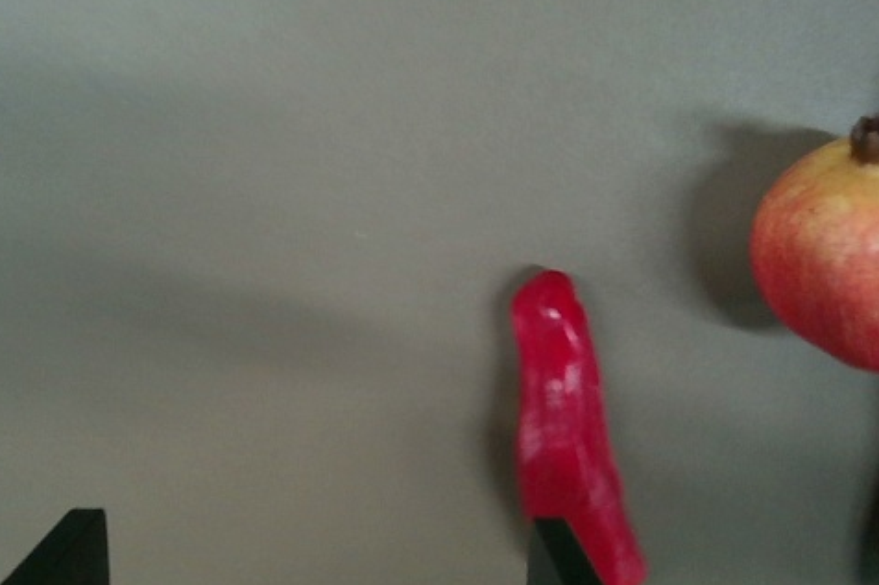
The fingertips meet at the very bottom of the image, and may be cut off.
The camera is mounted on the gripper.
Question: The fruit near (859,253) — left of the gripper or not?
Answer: no

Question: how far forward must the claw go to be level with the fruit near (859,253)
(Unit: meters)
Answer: 0.054

